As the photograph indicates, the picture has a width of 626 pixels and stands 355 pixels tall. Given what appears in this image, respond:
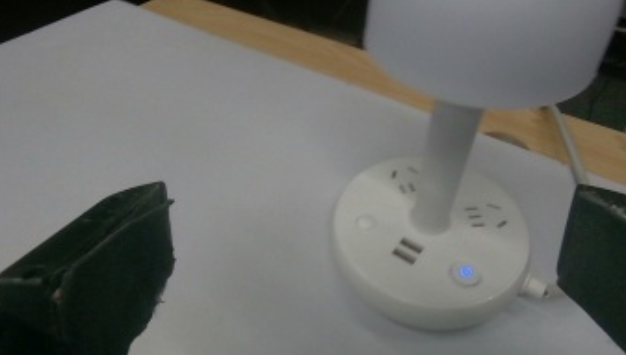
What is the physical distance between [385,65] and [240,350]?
0.168 meters

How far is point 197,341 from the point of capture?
22.7 cm

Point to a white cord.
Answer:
(543, 289)

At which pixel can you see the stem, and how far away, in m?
(444,164), 0.198 m

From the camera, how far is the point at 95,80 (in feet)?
1.379

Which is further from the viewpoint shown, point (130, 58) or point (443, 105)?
point (130, 58)

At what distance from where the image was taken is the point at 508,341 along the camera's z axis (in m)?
0.218

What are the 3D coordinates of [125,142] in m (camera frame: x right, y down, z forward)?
(-0.161, -0.030, 0.351)

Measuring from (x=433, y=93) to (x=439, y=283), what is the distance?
0.374 ft

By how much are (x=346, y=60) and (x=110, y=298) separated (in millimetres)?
435

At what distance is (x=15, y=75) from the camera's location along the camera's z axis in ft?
1.418

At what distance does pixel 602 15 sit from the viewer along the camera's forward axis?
0.125 m

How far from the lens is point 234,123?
36.3cm

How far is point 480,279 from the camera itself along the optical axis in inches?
8.35

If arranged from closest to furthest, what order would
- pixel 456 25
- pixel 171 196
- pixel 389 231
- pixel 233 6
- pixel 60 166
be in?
pixel 456 25
pixel 389 231
pixel 171 196
pixel 60 166
pixel 233 6

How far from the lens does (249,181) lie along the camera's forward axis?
0.312m

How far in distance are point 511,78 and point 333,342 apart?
0.163 m

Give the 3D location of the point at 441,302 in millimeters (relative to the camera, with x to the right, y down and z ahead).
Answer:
(66, 64, 205)

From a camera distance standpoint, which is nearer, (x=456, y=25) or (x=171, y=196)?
(x=456, y=25)
